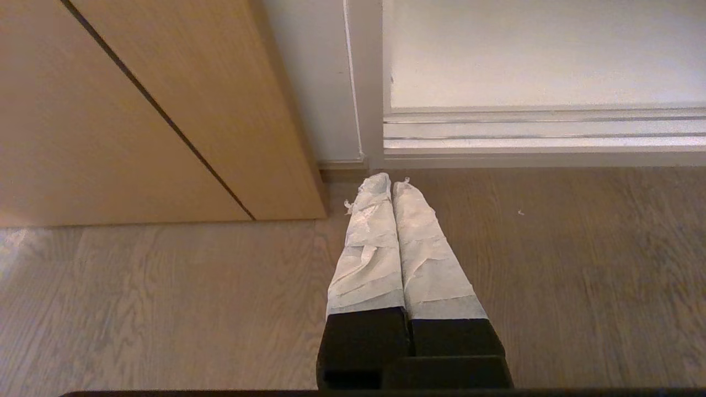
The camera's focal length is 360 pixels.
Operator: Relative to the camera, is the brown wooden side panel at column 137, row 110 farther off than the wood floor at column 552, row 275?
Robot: nope
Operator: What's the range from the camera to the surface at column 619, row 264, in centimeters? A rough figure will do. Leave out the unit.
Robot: 70
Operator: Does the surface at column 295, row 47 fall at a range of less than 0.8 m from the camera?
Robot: yep
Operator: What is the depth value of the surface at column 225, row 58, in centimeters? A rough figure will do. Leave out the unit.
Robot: 38
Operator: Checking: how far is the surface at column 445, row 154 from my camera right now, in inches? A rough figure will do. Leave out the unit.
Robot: 31
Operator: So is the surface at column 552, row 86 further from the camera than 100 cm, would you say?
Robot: nope
